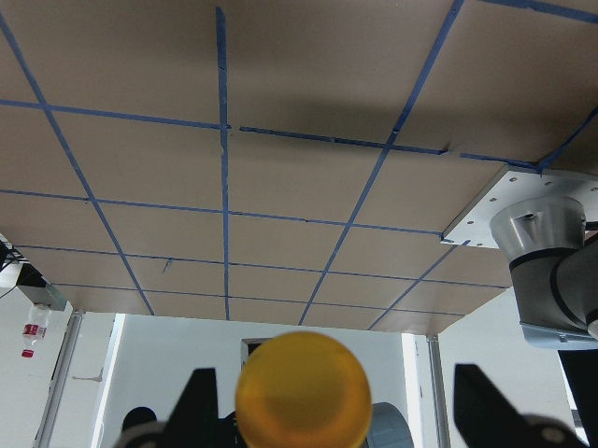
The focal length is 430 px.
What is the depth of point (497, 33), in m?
0.47
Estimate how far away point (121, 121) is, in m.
0.60
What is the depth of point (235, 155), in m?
0.67
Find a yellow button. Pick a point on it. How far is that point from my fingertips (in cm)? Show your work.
Where the fingertips would meet: pixel (333, 383), depth ~ 16.0 cm
Yellow button: pixel (304, 397), depth ~ 11.6 cm
Forward = object depth - fingertip depth = 11.6 - 16.0 = -4.4 cm
Right of the fingertips ~ -1.1 cm
Down from the fingertips ~ -1.3 cm
Total distance = sqrt(forward**2 + right**2 + down**2) = sqrt((-4.4)**2 + (-1.1)**2 + (-1.3)**2) = 4.7 cm
